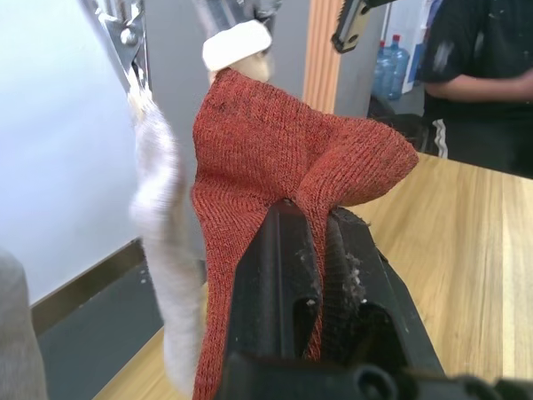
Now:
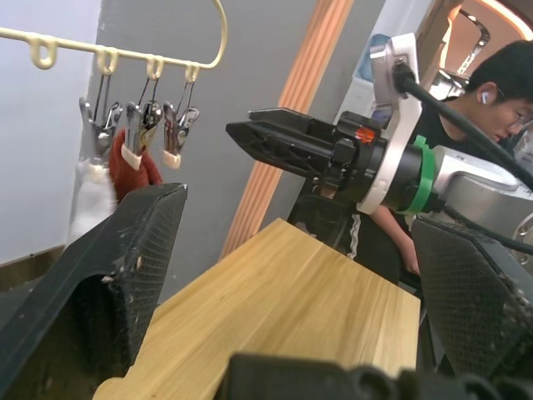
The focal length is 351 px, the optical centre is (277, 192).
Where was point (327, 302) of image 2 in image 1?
[428, 208]
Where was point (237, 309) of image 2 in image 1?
hidden
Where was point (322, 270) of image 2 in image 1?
[413, 176]
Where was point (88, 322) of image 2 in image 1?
on the gripper
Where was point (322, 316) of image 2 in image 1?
[425, 224]
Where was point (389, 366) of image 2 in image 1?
[525, 262]
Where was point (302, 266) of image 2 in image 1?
hidden
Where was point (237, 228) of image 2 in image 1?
hidden
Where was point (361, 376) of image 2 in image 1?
on the gripper
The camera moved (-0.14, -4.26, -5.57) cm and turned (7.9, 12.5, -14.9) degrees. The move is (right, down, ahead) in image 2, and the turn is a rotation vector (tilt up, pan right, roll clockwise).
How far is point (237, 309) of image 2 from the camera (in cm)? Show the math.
Match in image 1: hidden, so can't triangulate
Estimated depth ≈ 42.9 cm
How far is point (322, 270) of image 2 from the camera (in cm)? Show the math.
Match in image 1: (413, 176)
Lens distortion: small
Without the rotation = (413, 176) rotated by (-7.9, -12.5, 14.9) degrees = (326, 248)
Disparity in y = 248 − 270 = -22 px
Pixels from centre = 248 − 192 = 56 px
Depth = (focal length × move down − pixels from centre × move ahead) ÷ disparity = (351 × (-4.26) − 56 × (-5.57)) ÷ (-22) = (-1495.26 − (-311.92)) ÷ (-22) = -1183.34 ÷ (-22) = 53.8 cm
